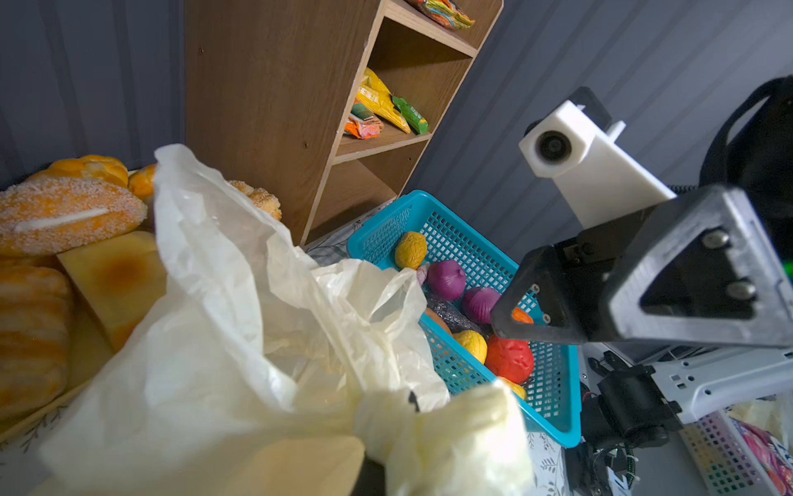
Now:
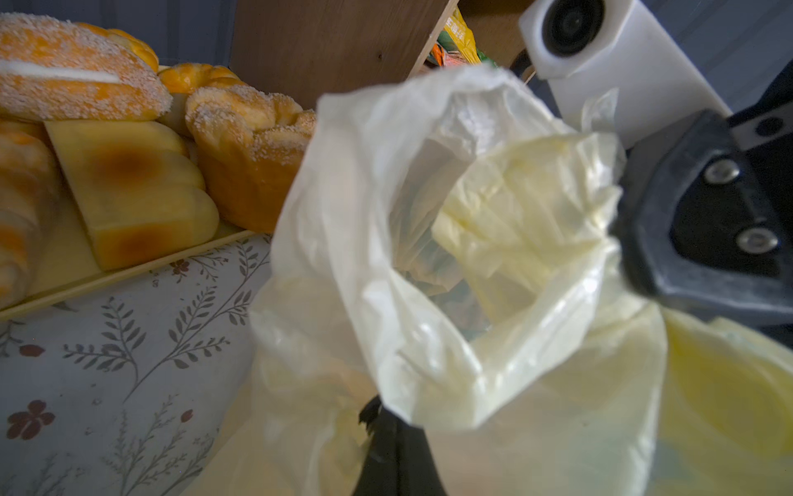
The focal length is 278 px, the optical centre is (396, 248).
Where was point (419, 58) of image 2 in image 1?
[333, 146]
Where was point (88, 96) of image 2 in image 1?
[87, 230]
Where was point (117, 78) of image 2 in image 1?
[105, 209]
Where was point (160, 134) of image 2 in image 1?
[143, 240]
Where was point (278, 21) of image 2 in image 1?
[222, 119]
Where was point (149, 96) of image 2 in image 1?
[130, 214]
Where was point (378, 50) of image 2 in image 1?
[303, 140]
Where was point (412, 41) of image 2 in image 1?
[325, 134]
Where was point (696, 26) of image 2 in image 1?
[560, 58]
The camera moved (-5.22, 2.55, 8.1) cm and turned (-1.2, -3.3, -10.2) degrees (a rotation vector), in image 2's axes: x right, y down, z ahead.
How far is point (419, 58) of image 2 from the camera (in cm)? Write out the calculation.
In image 1: (333, 146)
Lens distortion: small, but non-square pixels can throw off triangulation
Depth by eye ≈ 23.5 cm
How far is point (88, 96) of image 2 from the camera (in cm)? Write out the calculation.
In image 1: (87, 230)
Lens distortion: small, but non-square pixels can throw off triangulation
Depth by eye ≈ 18.8 cm
